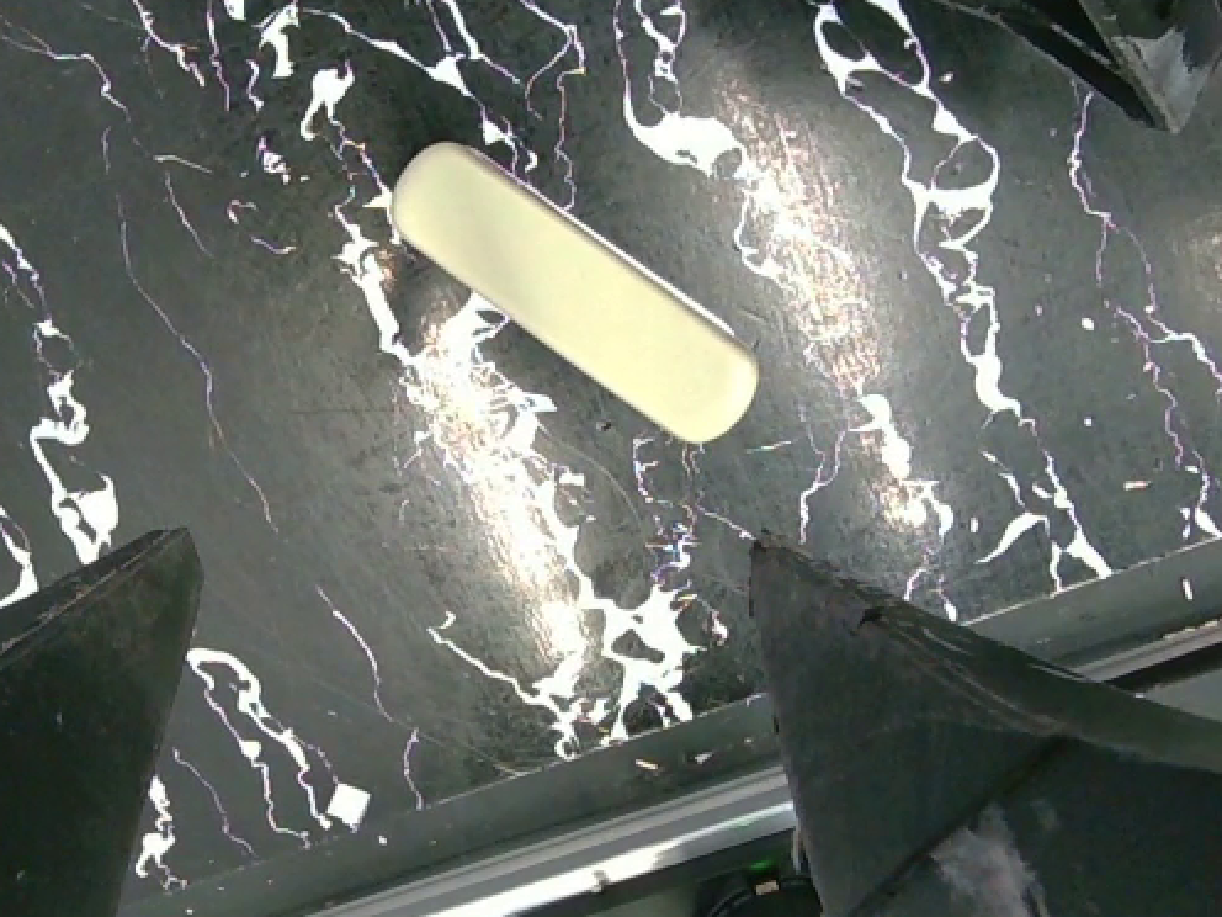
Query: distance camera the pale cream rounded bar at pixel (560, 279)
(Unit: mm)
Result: 237mm.
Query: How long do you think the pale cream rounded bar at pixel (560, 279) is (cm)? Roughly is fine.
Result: 10cm.
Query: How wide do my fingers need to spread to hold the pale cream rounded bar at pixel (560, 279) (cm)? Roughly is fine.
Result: 3cm.
